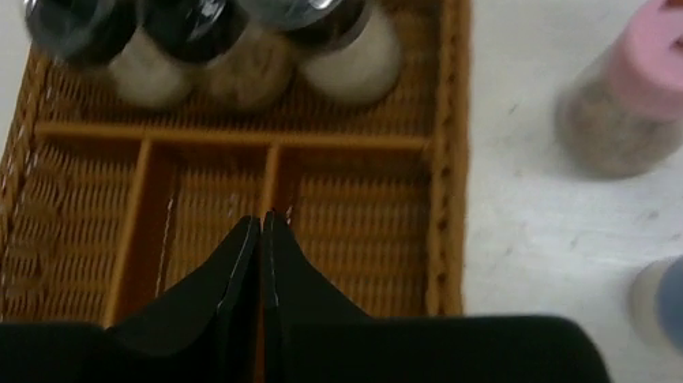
**Looking at the image, how far left or right of the fingertips is the brown wicker divided tray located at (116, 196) (centimeters)?**
11.1 cm left

**The small pink-capped shaker bottle — left of the gripper or not? Answer yes or no.**
no

